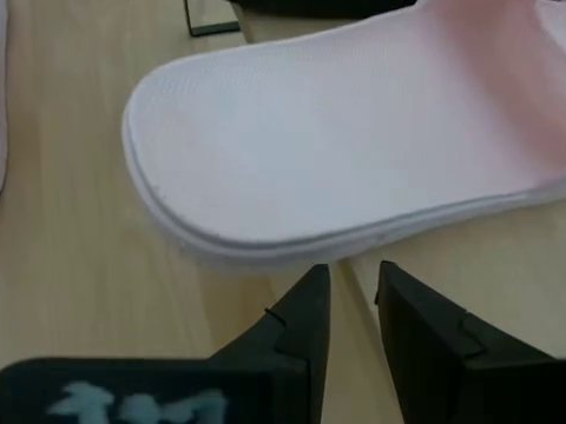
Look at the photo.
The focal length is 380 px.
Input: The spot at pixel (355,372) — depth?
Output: around 26.2 cm
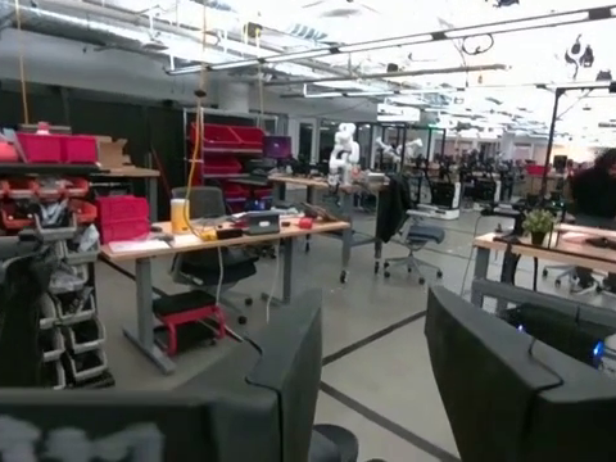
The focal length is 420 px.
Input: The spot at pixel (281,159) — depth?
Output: around 510.4 cm
